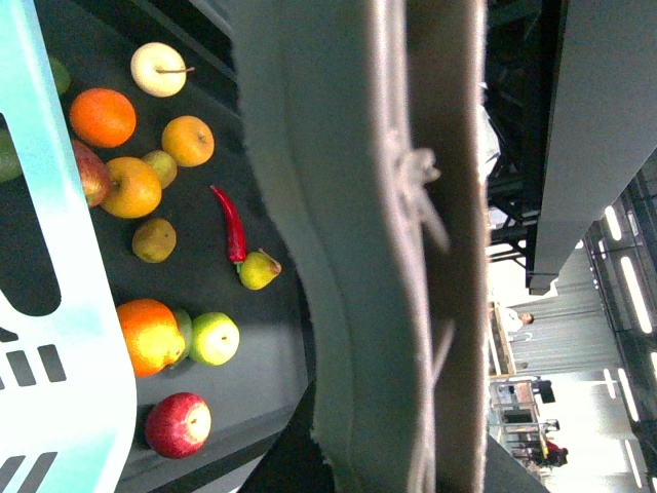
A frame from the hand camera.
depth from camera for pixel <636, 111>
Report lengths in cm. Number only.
32.8
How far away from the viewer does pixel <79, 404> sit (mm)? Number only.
212
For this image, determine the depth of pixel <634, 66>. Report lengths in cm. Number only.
27.1
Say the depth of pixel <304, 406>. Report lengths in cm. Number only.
7.4
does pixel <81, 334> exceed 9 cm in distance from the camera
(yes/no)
yes
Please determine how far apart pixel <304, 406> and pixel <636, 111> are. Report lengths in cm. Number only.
38.5
